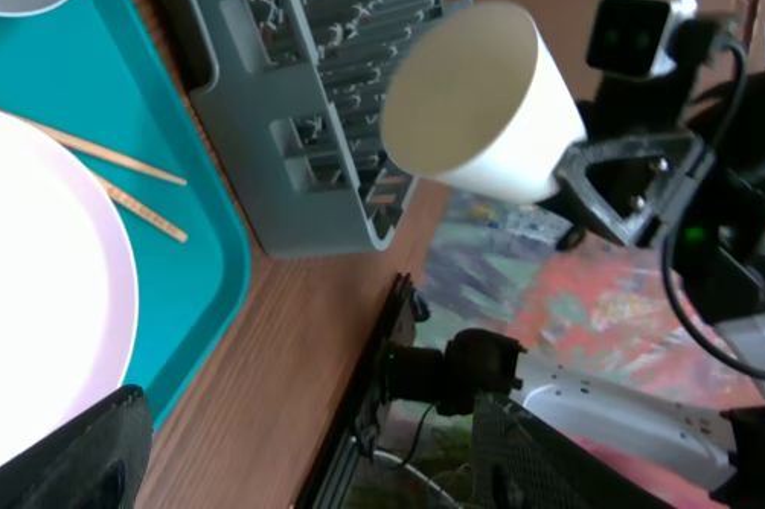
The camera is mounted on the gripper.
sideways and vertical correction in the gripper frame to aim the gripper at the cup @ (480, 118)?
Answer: Right: 0.069 meters, up: 0.026 meters
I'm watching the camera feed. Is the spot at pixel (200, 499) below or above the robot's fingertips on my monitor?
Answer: Below
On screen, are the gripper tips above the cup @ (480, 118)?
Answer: No
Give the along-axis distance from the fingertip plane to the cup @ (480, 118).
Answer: 0.134 meters
